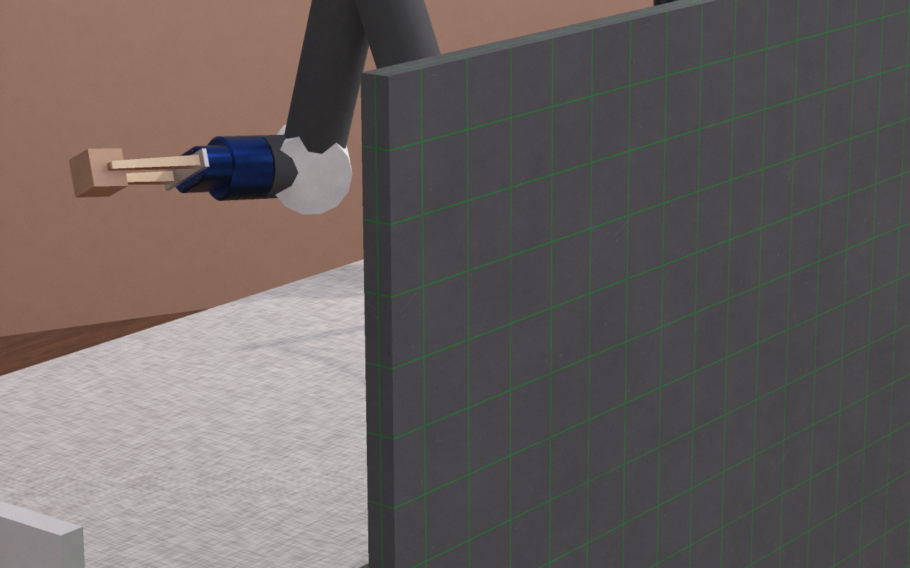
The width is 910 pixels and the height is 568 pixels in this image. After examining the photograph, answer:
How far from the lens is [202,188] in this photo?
2696 millimetres

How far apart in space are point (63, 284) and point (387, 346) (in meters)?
4.096

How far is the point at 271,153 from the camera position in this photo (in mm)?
2711

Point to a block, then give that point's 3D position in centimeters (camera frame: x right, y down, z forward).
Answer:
[97, 173], at (-39.3, -12.1, 259.3)

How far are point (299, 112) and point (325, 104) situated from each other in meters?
0.038

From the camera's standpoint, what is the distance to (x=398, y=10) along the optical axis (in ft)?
8.411

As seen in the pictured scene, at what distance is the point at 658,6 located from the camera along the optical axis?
153.0cm

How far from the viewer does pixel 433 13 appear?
5.598 meters

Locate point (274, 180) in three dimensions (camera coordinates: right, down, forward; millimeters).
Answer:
(-207, -119, 2717)

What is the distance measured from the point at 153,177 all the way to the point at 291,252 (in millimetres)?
2895

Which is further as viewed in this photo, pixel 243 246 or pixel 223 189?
pixel 243 246

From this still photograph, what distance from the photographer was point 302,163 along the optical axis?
2.728 metres

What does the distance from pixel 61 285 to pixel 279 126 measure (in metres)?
0.626

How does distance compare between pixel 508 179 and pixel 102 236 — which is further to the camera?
pixel 102 236

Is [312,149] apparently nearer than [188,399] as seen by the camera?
No

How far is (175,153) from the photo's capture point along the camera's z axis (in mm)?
5392

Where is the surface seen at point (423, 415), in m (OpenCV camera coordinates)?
(-0.018, 0.077, 1.370)

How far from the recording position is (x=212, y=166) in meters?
2.661
